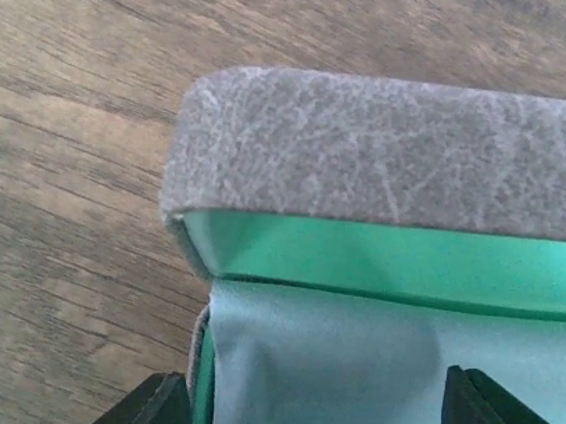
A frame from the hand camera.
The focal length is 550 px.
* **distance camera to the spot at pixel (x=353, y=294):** 10.9 cm
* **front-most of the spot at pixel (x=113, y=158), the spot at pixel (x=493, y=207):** the spot at pixel (x=493, y=207)
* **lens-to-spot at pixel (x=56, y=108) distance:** 14.6 cm
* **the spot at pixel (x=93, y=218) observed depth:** 13.5 cm
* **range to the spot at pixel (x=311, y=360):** 10.6 cm
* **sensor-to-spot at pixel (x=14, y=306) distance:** 12.6 cm
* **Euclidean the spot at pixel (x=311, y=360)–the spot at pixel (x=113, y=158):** 7.4 cm
